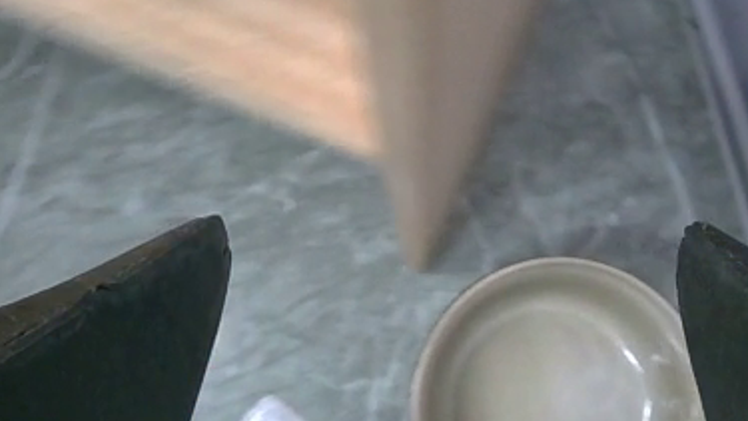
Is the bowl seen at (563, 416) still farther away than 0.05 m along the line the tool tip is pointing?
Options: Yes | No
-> Yes
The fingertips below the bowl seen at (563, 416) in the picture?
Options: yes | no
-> no
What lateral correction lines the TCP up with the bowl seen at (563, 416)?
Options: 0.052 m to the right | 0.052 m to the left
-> 0.052 m to the right
